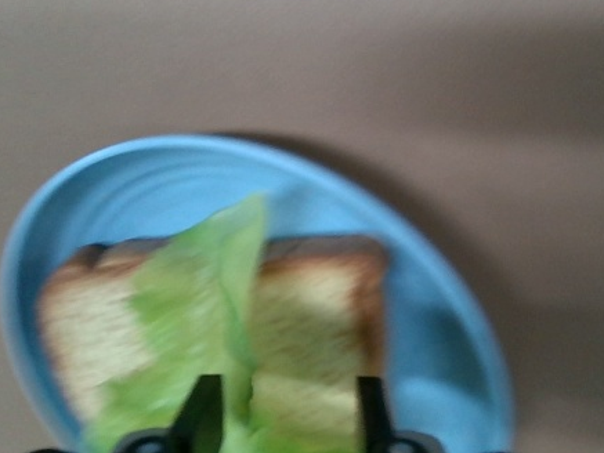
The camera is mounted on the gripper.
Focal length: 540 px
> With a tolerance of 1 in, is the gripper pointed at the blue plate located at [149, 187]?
no
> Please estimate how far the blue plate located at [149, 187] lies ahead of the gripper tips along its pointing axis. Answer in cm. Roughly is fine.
4 cm
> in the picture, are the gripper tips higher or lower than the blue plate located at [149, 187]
lower
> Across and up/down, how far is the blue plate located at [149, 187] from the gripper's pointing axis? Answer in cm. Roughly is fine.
left by 5 cm / up by 7 cm
